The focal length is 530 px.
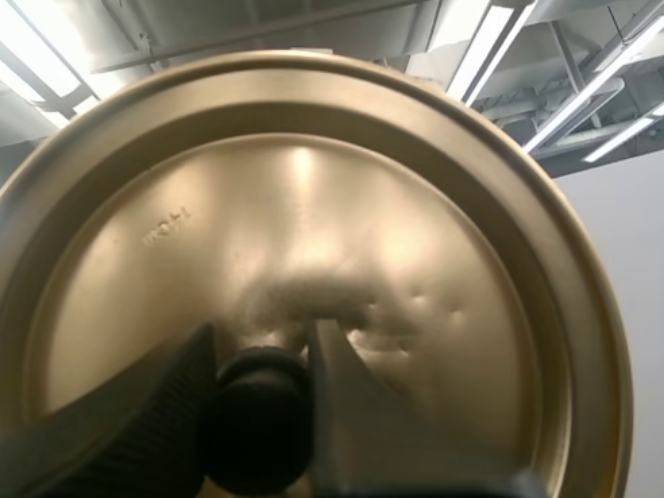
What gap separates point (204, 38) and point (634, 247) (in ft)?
6.438

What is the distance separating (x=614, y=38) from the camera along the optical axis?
3.301m

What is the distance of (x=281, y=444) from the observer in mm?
110

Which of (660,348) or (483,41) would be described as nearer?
(660,348)

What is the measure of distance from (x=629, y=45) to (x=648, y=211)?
3008 mm

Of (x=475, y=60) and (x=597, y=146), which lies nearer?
(x=475, y=60)

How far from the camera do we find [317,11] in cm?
206.0

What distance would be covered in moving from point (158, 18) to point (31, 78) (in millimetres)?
517

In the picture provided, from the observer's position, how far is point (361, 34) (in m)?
2.259

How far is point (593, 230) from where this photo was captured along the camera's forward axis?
504 millimetres

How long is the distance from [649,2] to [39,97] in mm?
3291

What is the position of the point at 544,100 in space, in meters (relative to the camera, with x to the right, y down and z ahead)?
(1.675, -1.174, 4.102)

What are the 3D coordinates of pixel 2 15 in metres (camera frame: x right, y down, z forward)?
(-0.904, -0.640, 1.381)

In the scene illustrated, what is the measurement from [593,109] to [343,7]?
8.388ft

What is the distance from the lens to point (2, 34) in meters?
1.441

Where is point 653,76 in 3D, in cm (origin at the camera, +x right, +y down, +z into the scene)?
(250.9, -135.0, 403.8)

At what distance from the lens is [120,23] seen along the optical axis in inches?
75.01

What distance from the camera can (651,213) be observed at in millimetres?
509

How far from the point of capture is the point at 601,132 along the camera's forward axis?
13.353ft

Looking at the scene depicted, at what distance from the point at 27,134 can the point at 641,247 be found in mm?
2654

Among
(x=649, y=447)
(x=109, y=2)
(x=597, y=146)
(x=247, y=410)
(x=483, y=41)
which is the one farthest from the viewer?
(x=597, y=146)

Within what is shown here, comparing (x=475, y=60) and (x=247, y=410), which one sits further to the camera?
(x=475, y=60)

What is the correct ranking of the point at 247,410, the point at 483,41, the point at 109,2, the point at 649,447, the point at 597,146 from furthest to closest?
1. the point at 597,146
2. the point at 483,41
3. the point at 109,2
4. the point at 649,447
5. the point at 247,410
